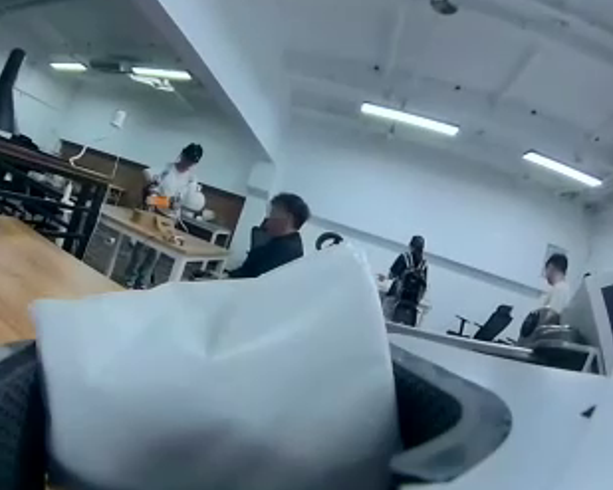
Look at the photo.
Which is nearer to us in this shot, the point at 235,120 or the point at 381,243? point at 235,120
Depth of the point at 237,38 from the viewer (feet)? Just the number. 7.9
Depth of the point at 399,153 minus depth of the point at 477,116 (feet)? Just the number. 3.7
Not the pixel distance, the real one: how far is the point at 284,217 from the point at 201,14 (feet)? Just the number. 5.4
